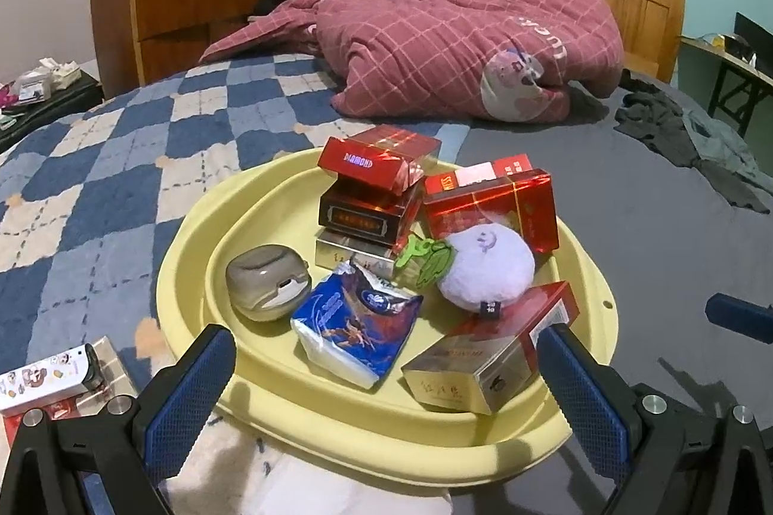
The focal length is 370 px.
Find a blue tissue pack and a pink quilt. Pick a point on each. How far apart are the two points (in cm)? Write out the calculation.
Blue tissue pack: at (356, 325), depth ≈ 19.1 cm
Pink quilt: at (453, 51), depth ≈ 46.2 cm
Gap in the image plane ≈ 30.9 cm
Depth gap = 46.2 − 19.1 = 27.1 cm
Straight-line distance = √(gap in the image plane² + depth gap²) = √(30.9² + 27.1²) = 41.1 cm
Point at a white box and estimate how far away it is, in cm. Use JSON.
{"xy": [352, 511], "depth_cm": 12.5}
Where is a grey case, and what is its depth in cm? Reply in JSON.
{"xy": [268, 282], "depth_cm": 19.3}
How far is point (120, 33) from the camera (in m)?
0.999
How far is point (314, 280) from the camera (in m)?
0.244
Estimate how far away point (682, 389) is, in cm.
17.7
